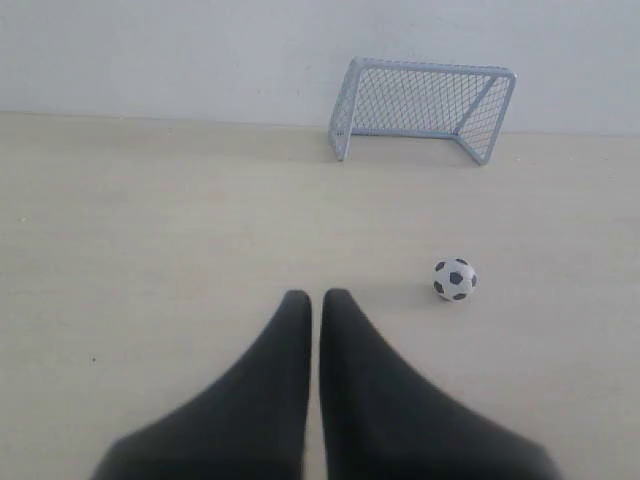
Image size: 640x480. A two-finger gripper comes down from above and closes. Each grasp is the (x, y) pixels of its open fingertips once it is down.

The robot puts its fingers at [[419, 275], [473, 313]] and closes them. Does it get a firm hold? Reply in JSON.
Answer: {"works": true}

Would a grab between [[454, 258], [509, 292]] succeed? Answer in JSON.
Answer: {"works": false, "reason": "misses"}

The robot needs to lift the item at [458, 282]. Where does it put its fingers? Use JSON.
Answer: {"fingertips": [[429, 270], [475, 310]]}

